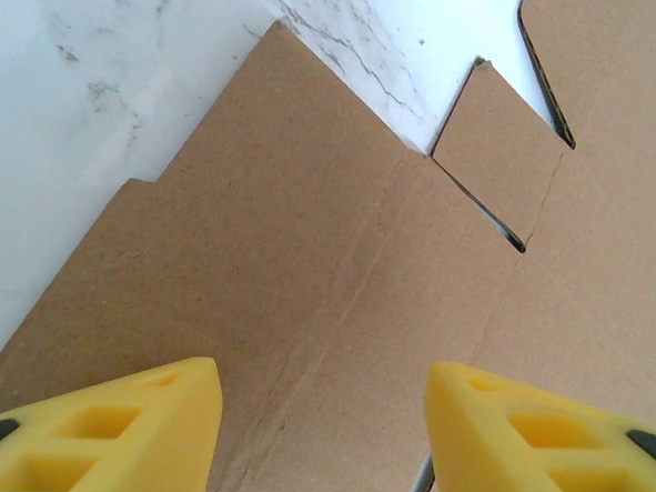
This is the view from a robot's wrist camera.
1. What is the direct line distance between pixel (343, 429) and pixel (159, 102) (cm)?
9.2 cm
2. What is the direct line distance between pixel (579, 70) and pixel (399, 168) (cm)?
11.1 cm
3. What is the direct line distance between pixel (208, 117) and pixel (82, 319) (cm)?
4.9 cm
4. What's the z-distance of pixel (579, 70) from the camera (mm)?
179 mm
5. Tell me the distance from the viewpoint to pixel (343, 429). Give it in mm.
115 mm
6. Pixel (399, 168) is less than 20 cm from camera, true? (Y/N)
Y
